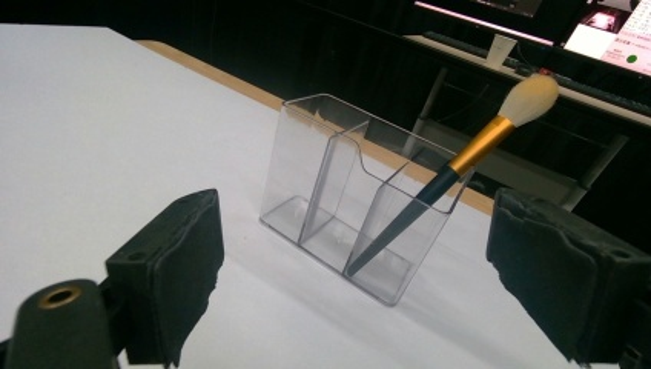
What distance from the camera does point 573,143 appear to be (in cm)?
161.5

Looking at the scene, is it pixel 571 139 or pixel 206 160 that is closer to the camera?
pixel 206 160

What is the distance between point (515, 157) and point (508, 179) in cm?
11.2

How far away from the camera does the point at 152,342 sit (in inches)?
2.50

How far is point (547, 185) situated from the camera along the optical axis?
5.243 ft

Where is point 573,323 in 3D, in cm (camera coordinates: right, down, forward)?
(5.1, 2.9, 6.8)

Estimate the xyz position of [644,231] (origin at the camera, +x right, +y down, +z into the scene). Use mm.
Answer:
(1640, 242, 1706)

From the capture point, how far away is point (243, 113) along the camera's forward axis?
447 millimetres

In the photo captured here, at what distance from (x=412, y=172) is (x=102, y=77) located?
0.403 m

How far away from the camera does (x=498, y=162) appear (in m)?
1.670

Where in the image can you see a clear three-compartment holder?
(356, 203)

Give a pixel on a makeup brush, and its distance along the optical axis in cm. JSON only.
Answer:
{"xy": [461, 162], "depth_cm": 22.1}

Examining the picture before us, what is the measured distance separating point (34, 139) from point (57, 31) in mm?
329

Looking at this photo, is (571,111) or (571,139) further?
(571,139)

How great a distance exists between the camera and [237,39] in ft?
4.915

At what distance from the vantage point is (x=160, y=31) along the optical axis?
140.0 centimetres

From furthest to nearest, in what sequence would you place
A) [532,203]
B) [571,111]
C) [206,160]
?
[571,111] → [206,160] → [532,203]

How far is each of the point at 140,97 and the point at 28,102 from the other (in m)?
0.105

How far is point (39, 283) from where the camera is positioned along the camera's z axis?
185mm
